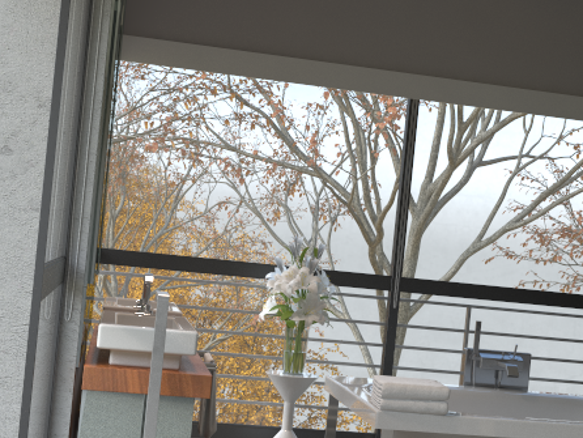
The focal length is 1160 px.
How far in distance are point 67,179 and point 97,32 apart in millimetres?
666

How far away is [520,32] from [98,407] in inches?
165

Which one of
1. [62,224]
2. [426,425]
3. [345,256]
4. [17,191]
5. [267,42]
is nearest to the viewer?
[62,224]

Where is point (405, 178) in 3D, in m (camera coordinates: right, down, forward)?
(0.71, -0.25, 7.14)

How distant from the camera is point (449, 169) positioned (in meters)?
19.8

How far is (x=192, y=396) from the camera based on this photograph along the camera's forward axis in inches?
163

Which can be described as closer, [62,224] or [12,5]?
[62,224]

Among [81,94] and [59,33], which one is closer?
[59,33]

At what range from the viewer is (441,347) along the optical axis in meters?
8.63

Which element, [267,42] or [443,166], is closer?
[267,42]

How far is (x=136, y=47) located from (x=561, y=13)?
265 cm

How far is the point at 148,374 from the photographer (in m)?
4.11

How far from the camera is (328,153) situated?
29.0 feet

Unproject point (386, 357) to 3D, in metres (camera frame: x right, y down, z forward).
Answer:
(0.59, 0.86, 7.10)

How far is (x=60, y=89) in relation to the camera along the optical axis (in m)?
2.88

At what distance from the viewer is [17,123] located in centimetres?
411

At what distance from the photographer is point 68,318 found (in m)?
4.12

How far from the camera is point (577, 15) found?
287 inches

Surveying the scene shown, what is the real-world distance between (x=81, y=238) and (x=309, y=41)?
10.6 ft

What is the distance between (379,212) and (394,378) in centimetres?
1449

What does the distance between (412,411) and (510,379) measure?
1.68 m

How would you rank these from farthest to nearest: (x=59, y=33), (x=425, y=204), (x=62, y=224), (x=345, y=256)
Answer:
(x=425, y=204), (x=345, y=256), (x=62, y=224), (x=59, y=33)

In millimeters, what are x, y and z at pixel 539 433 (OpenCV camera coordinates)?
(1145, 992, 5271)
